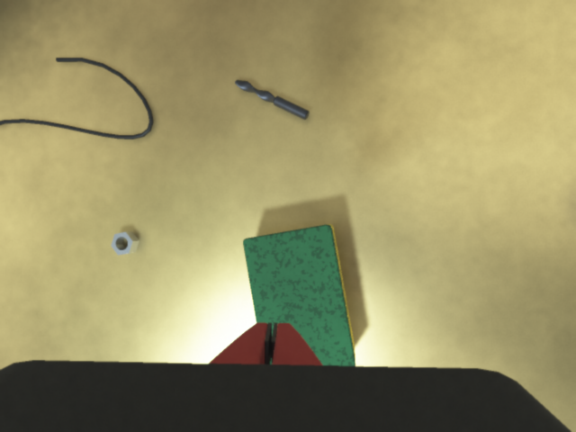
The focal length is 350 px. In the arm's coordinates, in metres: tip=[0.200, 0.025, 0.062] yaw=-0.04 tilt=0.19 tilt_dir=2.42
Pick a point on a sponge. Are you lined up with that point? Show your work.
Sponge: pixel (302, 289)
Spot straight below the gripper: (303, 290)
Error right in the picture ~ -0.001 m
Error up in the picture ~ 0.001 m
Picture right, in the arm's axes = (cos(yaw), sin(yaw)) = (cos(-0.04), sin(-0.04)) = (0.999, -0.040)
Picture up, in the arm's axes = (-sin(yaw), cos(yaw)) = (0.040, 0.999)
Move = error right * picture right + error up * picture up = -0.001 * (0.999, -0.040) + 0.001 * (0.040, 0.999) = (-0.001, 0.001) m
New position = tip + move = (0.200, 0.025) + (-0.001, 0.001) = (0.199, 0.026) m
Distance to move = sqrt((-0.001)**2 + 0.001**2) = 0.001 m
Lined up (within 0.02 m)? 0.001 < 0.02, so yes
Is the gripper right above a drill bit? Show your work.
Drill bit: pixel (274, 100)
Spot straight below the gripper: (303, 290)
Error right in the picture ~ -0.030 m
Error up in the picture ~ 0.153 m
Picture right, in the arm's axes = (cos(yaw), sin(yaw)) = (cos(-0.04), sin(-0.04)) = (0.999, -0.040)
Picture up, in the arm's axes = (-sin(yaw), cos(yaw)) = (0.040, 0.999)
Move = error right * picture right + error up * picture up = -0.030 * (0.999, -0.040) + 0.153 * (0.040, 0.999) = (-0.024, 0.154) m
New position = tip + move = (0.200, 0.025) + (-0.024, 0.154) = (0.176, 0.179) m
Distance to move = sqrt((-0.024)**2 + 0.154**2) = 0.156 m
Lined up (within 0.02 m)? 0.156 >= 0.02, so no
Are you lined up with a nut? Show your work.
Nut: pixel (119, 243)
Spot straight below the gripper: (303, 290)
Error right in the picture ~ -0.175 m
Error up in the picture ~ 0.029 m
Picture right, in the arm's axes = (cos(yaw), sin(yaw)) = (cos(-0.04), sin(-0.04)) = (0.999, -0.040)
Picture up, in the arm's axes = (-sin(yaw), cos(yaw)) = (0.040, 0.999)
Move = error right * picture right + error up * picture up = -0.175 * (0.999, -0.040) + 0.029 * (0.040, 0.999) = (-0.174, 0.036) m
New position = tip + move = (0.200, 0.025) + (-0.174, 0.036) = (0.026, 0.061) m
Distance to move = sqrt((-0.174)**2 + 0.036**2) = 0.178 m
Lined up (within 0.02 m)? 0.178 >= 0.02, so no
